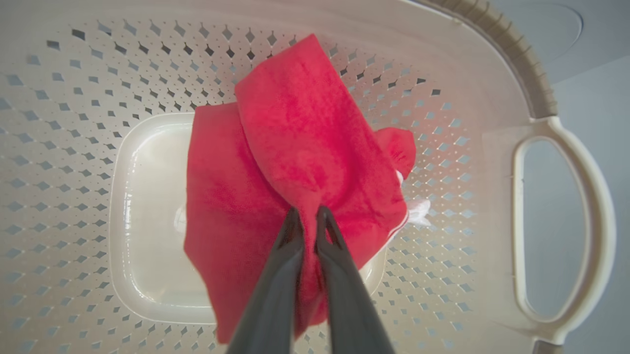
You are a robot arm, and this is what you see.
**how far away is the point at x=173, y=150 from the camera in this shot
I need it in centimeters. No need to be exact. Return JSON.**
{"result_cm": 18}

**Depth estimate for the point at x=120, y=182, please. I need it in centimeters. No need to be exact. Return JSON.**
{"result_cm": 17}

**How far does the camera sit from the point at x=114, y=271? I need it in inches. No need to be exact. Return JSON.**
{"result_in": 6}

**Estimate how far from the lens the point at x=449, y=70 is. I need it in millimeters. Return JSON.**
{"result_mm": 131}

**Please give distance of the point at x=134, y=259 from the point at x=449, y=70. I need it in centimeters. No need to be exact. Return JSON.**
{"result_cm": 24}

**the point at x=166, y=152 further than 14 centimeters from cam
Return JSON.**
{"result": true}

